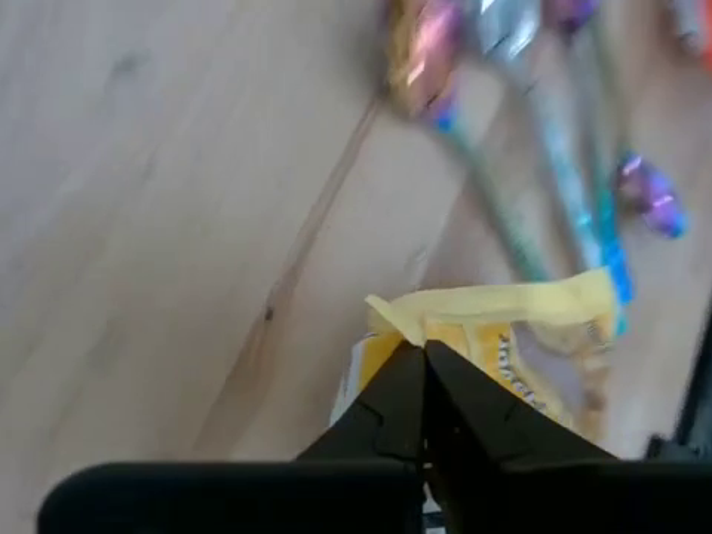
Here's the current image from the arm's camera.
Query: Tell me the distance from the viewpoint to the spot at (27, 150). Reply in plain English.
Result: The spot at (27, 150) has a depth from the camera of 11.7 centimeters.
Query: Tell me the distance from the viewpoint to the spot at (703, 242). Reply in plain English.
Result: The spot at (703, 242) has a depth from the camera of 27.2 centimeters.
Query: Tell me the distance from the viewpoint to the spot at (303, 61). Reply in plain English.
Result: The spot at (303, 61) has a depth from the camera of 15.1 centimeters.
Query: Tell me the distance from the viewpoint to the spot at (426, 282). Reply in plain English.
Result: The spot at (426, 282) has a depth from the camera of 17.5 centimeters.
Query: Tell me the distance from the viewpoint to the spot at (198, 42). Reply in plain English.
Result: The spot at (198, 42) has a depth from the camera of 13.6 centimeters.
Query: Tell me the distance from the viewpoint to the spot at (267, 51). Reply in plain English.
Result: The spot at (267, 51) has a depth from the camera of 14.6 centimeters.
